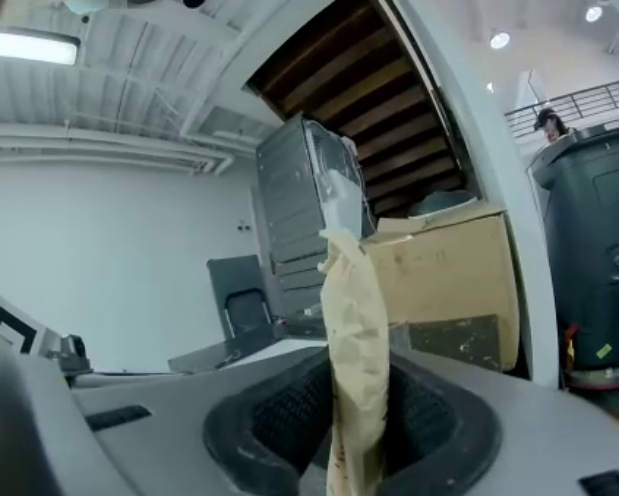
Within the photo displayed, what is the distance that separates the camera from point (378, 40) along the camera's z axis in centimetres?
119.7

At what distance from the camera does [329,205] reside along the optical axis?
46.93 inches

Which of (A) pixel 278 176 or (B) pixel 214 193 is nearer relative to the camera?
(A) pixel 278 176

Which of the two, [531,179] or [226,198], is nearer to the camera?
[531,179]

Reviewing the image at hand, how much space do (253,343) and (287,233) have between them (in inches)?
26.47

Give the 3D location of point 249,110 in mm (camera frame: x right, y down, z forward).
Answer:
(-620, -1302, 1923)

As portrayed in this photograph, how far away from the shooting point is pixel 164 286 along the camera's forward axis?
2.155m

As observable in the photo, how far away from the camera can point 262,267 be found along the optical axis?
2.997 metres

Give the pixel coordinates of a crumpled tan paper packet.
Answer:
(359,299)

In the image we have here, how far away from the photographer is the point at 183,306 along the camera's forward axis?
2233 mm

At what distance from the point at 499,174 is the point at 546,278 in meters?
0.384

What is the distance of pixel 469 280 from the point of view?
0.471 m

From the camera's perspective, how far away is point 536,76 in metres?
2.502

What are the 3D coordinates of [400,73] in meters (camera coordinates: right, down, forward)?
(0.657, -1.377, 1.340)

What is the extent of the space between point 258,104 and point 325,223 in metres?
1.515

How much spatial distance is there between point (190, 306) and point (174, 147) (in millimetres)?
1651

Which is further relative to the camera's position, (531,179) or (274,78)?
(274,78)

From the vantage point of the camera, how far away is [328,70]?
1515 mm
